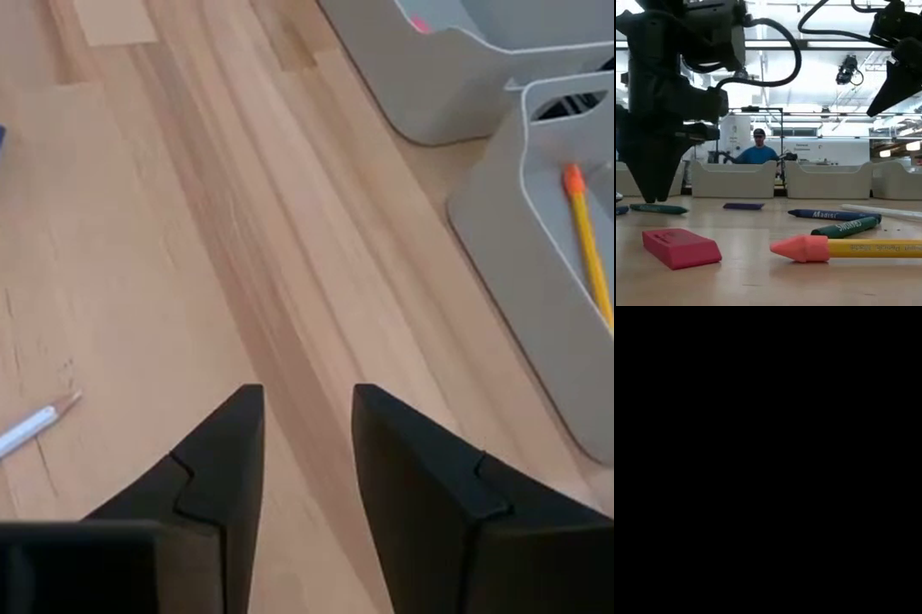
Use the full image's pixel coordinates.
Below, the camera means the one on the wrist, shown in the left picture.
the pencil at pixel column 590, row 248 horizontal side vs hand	Right.
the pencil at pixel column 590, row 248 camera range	34 centimeters.
